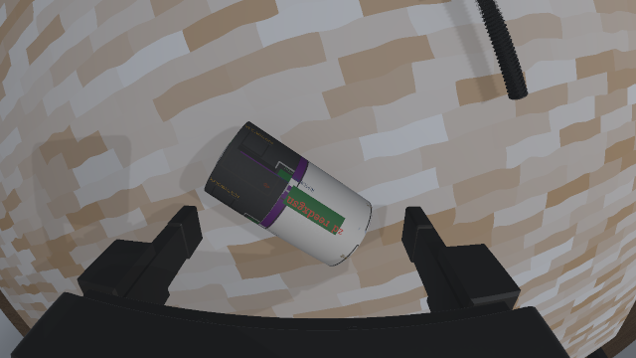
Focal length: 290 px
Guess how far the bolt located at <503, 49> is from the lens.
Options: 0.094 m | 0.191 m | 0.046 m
0.094 m
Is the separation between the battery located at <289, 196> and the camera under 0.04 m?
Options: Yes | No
No
